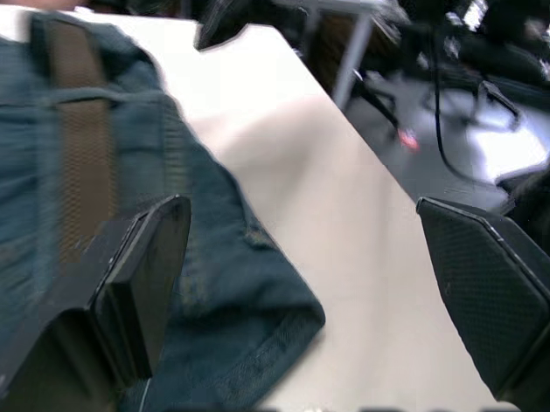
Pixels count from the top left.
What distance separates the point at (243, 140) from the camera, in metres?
Estimated at 0.346 metres.
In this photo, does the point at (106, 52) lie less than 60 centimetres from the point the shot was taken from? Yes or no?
Yes.
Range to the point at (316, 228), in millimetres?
Looks like 265 millimetres.
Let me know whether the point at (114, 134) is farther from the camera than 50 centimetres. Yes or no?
No.
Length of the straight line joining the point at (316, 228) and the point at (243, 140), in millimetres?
My estimate is 132 millimetres.
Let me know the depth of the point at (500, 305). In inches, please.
It's roughly 2.6 inches from the lens.
